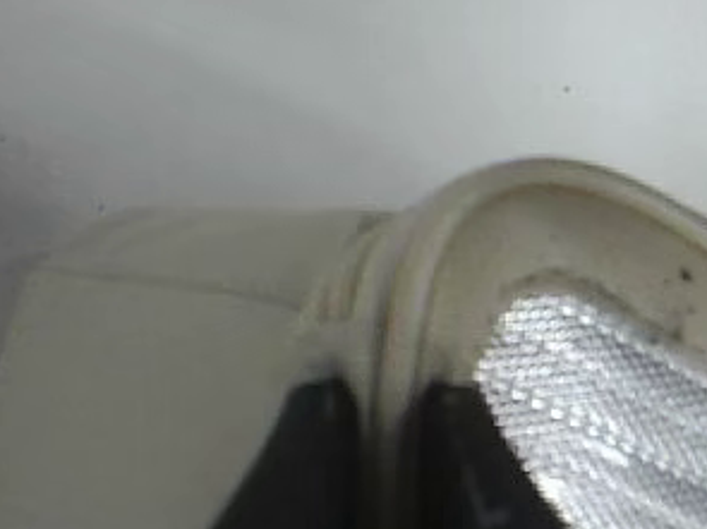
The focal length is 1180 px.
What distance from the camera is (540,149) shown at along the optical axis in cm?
31.6

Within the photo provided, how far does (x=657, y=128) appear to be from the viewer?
327 millimetres

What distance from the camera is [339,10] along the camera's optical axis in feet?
0.985

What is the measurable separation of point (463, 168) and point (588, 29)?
0.056 metres

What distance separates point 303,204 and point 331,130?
21 millimetres

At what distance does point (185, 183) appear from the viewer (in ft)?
0.932

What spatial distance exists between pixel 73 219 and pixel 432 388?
0.173 m

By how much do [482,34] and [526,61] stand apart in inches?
0.56

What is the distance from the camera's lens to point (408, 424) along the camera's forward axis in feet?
0.373

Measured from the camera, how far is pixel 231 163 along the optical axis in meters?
0.288

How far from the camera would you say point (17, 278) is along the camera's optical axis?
0.270m

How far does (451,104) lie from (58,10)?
0.337 ft

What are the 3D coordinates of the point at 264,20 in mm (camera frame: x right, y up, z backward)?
(-22, 62, -293)

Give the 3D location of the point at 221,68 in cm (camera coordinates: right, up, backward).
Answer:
(-3.3, 4.9, -28.9)

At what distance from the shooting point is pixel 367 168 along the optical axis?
30.0 centimetres

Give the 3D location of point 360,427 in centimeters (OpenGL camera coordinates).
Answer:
(0.1, -1.6, -11.5)

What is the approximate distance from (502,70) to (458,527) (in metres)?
0.235

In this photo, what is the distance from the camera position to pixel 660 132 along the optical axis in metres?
0.328
